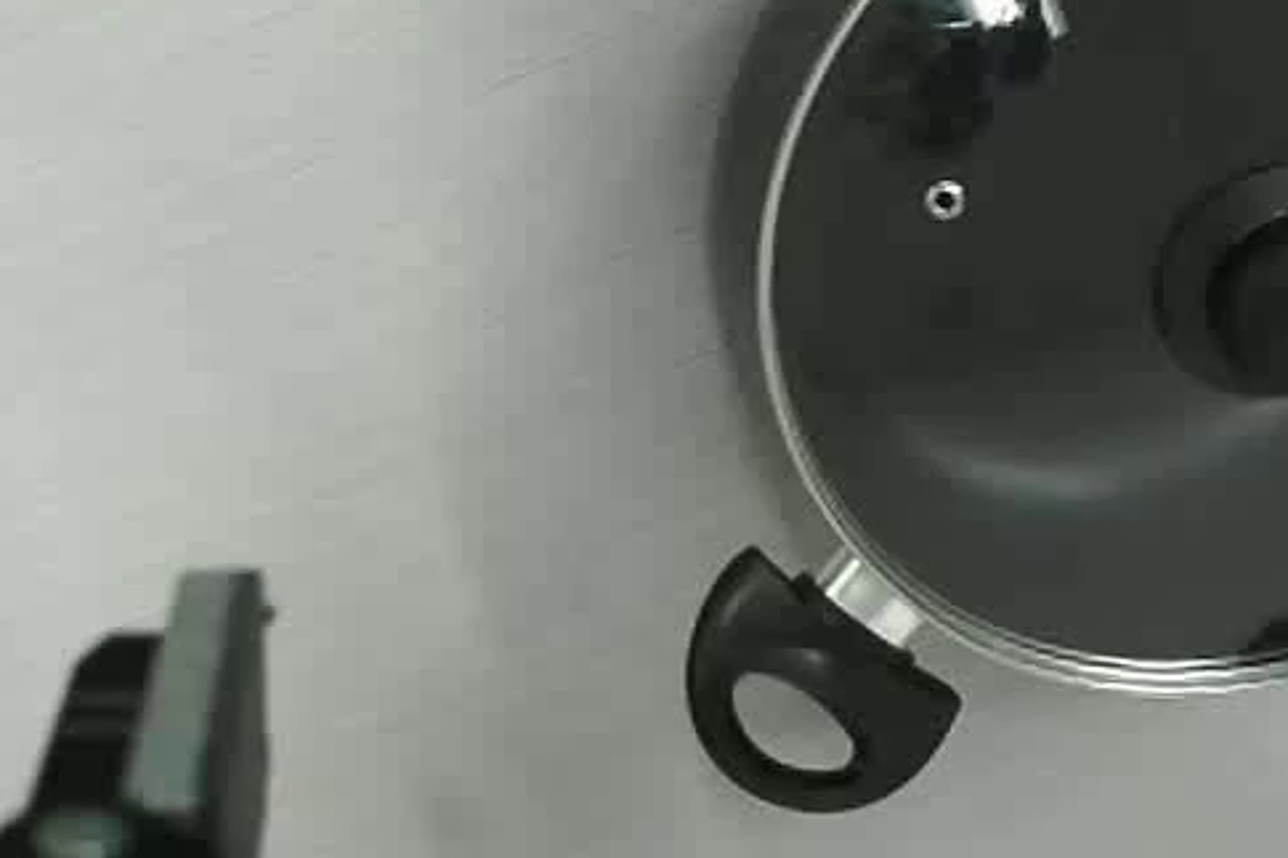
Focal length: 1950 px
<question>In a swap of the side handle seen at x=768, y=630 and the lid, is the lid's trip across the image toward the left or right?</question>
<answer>left</answer>
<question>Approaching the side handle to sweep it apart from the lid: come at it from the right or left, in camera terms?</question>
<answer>right</answer>
